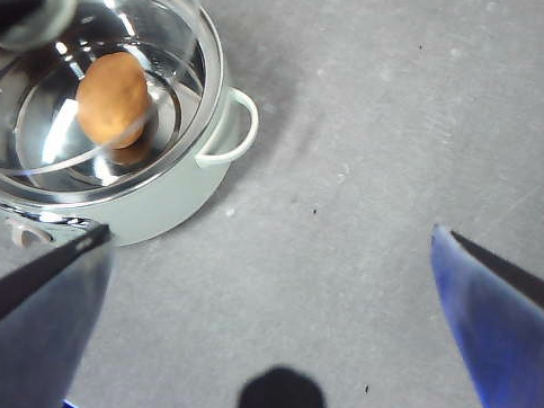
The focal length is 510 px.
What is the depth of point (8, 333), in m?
0.09
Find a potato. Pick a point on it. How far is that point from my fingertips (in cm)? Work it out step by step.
Where the fingertips would meet: pixel (273, 237), depth ≈ 13.4 cm
Potato: pixel (113, 99), depth ≈ 44.9 cm
Ahead = object depth - fingertip depth = 44.9 - 13.4 = 31.5 cm
Right of the fingertips ≈ -14.2 cm
Down from the fingertips ≈ -6.1 cm
Total distance = sqrt(ahead^2 + right^2 + down^2) = sqrt(31.5^2 + (-14.2)^2 + (-6.1)^2) = 35.1 cm
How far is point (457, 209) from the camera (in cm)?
51.6
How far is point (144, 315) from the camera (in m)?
0.48
